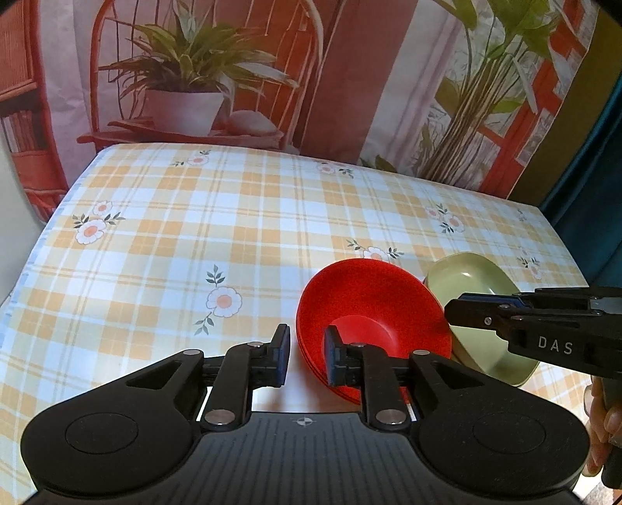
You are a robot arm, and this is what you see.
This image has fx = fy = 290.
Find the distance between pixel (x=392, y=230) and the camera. It's 35.9 cm away.
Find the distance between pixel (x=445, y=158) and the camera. It's 52.0 cm away.
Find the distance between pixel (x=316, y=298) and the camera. It's 21.4 cm away.
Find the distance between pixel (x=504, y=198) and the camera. It's 57.9 cm away.
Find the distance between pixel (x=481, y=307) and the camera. It's 16.4 cm away.
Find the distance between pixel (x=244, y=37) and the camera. It's 34.0 cm away.
